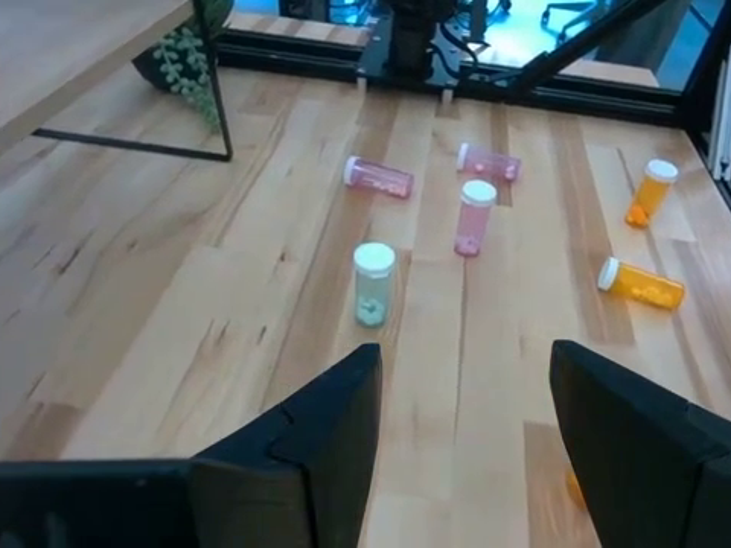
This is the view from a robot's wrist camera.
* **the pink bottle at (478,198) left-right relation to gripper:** right
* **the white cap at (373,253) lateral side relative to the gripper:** left
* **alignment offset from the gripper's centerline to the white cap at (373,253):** left: 4 cm / down: 4 cm
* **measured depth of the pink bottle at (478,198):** 38 cm
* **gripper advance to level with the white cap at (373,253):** 21 cm
